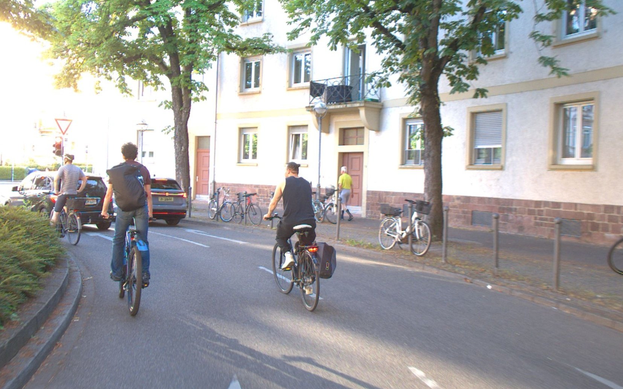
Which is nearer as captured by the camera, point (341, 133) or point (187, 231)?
point (187, 231)

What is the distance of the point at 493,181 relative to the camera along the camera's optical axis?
695 inches

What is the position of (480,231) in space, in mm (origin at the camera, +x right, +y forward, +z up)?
(4816, 17473, -996)

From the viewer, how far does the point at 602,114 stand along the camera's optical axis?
14493 mm

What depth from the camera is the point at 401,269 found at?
10968 millimetres

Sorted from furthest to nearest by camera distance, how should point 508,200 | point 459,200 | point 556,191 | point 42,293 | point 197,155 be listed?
point 197,155 > point 459,200 > point 508,200 > point 556,191 > point 42,293

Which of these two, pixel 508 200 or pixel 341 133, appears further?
pixel 341 133

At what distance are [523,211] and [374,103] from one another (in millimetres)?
6801

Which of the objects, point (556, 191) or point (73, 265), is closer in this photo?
point (73, 265)

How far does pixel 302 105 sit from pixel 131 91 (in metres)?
11.0

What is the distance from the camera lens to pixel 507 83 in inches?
677

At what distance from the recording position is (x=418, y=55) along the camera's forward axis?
560 inches

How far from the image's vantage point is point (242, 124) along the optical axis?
27.3m

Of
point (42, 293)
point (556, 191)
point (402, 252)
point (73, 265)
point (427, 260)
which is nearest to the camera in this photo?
point (42, 293)

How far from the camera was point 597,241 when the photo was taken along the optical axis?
14.5 meters

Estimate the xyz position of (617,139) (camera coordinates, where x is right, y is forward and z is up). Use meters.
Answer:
(7.04, 14.13, 1.22)

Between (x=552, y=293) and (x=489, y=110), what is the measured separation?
33.0 feet

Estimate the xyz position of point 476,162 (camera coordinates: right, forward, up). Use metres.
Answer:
(4.96, 18.42, 0.92)

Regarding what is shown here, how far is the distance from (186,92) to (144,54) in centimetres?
225

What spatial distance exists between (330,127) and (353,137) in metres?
1.16

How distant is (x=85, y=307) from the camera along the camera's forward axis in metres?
7.19

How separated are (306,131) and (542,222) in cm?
1133

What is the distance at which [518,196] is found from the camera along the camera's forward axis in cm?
1688
